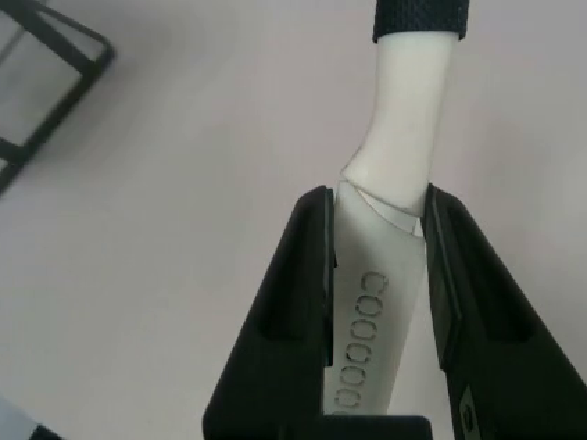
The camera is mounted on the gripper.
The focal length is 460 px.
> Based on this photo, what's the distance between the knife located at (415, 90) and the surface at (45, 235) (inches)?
12.3 inches
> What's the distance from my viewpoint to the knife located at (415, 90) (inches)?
4.3 inches
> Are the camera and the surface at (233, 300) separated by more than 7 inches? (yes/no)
Yes
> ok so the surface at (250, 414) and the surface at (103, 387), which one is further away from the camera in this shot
The surface at (103, 387)
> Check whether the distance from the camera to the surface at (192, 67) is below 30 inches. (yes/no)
Yes
